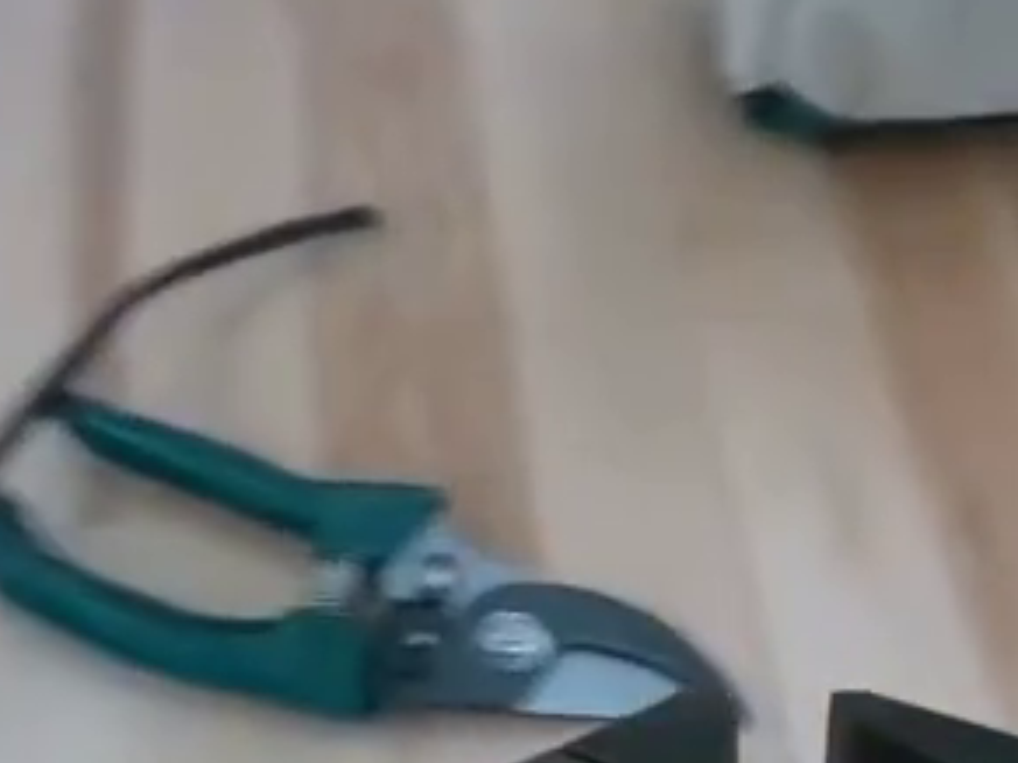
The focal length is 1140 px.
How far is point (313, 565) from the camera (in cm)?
23.7
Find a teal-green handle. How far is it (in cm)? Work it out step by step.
Position in the image: (351, 519)
Opposite edges: (85, 446), (413, 532)
Size in the image = √((413 − 85)² + (532 − 446)²) = 339 px
True size ≈ 7.3 cm
Distance = focal length × true size / size in the image = 1140 × 7.3 / 339 = 24.5 cm
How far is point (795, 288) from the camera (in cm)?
28.0
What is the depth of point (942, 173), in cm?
29.9
